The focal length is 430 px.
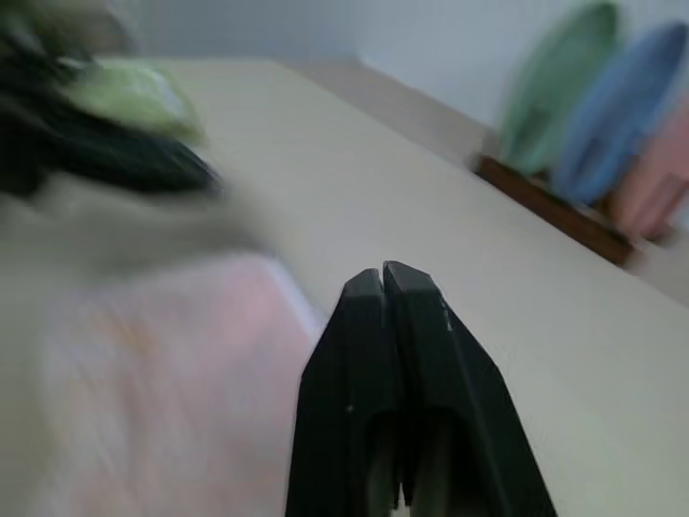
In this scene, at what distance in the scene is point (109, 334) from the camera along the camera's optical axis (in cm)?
22.6

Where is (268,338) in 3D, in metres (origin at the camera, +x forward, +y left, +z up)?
(0.244, 0.040, -0.046)

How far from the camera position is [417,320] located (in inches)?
2.72

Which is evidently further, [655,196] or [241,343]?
[655,196]

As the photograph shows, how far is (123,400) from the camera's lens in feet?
0.657

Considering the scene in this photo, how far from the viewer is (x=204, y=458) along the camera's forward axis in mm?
187

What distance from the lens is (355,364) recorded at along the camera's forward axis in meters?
0.063

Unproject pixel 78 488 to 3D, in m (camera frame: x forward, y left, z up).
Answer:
(0.169, 0.105, -0.093)

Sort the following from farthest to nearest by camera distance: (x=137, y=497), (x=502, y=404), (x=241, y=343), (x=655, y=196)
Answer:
(x=655, y=196) → (x=241, y=343) → (x=137, y=497) → (x=502, y=404)

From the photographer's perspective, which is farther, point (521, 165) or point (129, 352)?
point (521, 165)

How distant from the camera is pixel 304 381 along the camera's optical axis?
2.53 inches

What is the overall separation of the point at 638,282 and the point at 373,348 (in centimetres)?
41.2

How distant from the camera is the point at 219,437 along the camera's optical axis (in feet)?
0.639

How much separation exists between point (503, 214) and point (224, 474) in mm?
361

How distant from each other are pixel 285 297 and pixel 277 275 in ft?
0.071

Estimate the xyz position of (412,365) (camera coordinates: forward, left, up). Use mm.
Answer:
(64, -11, -16)

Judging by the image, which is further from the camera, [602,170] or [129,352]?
[602,170]

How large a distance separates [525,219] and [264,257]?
28.3cm

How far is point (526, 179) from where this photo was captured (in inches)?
18.21

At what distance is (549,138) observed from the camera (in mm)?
423

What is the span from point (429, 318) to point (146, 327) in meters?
0.206

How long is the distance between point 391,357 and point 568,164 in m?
0.439

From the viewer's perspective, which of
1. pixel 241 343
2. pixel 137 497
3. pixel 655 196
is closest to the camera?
pixel 137 497
